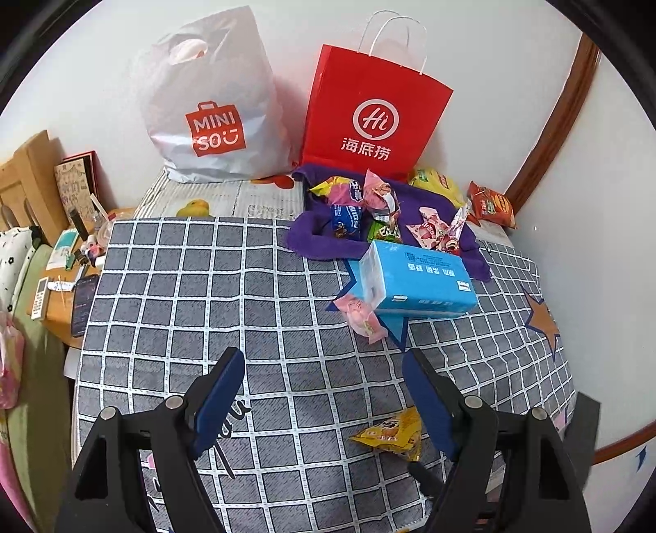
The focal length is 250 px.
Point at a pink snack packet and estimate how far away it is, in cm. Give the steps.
Pixel: (358, 313)
Opposite edges: (350, 325), (372, 309)
Apparent size = √((372 − 350)² + (325 − 309)²) = 27 px
Actual size ≈ 3.1 cm
Distance from the camera = focal length × actual size ÷ apparent size = 250 × 3.1 ÷ 27 = 28.7 cm
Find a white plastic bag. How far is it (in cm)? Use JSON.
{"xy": [203, 84], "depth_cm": 23.8}
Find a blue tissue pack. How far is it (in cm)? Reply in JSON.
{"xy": [406, 280], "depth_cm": 28.8}
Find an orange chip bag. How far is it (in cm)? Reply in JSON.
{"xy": [490, 206], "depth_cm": 57.0}
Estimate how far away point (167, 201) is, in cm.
35.2
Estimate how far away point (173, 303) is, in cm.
26.0
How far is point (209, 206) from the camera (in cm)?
36.4
